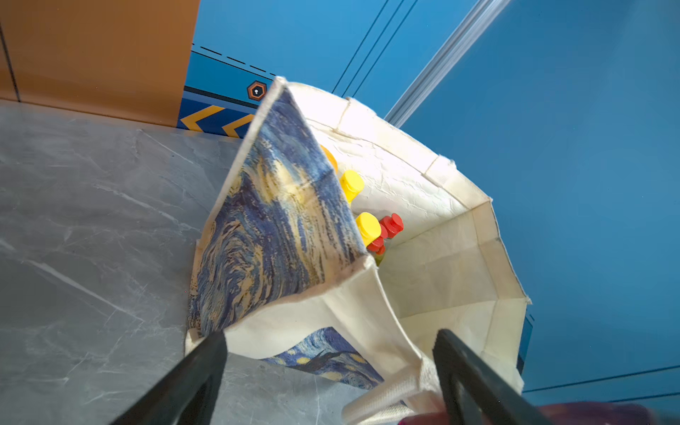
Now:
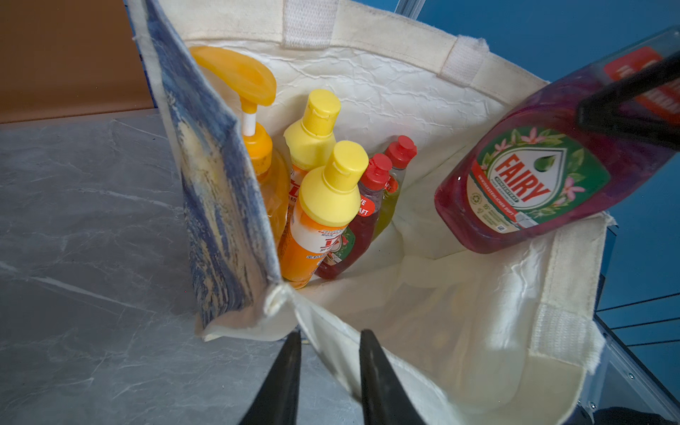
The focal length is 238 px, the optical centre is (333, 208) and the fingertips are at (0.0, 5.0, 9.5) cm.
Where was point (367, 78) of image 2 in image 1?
[377, 164]
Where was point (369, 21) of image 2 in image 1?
[388, 132]
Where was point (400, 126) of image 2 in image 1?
[391, 201]
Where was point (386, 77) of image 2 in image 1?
[389, 167]
